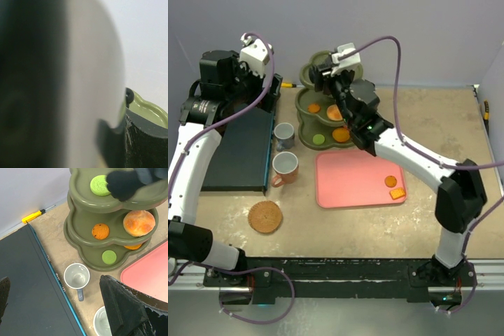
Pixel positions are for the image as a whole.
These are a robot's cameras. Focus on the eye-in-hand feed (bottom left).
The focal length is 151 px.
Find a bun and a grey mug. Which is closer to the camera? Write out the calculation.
Bun: at (139, 223), depth: about 32.5 cm
Grey mug: at (77, 277), depth: about 40.6 cm
Compare the depths: 32.5 < 40.6
Closer: bun
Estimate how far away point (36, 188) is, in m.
0.510
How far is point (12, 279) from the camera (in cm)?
47.4
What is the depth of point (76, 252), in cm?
50.8
